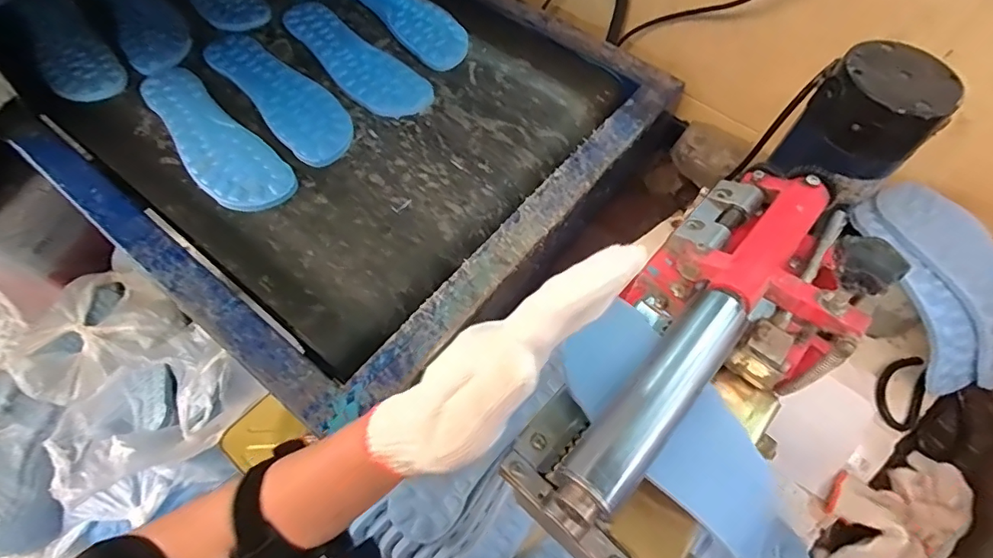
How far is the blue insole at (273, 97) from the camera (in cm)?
62.2
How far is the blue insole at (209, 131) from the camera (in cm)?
58.3
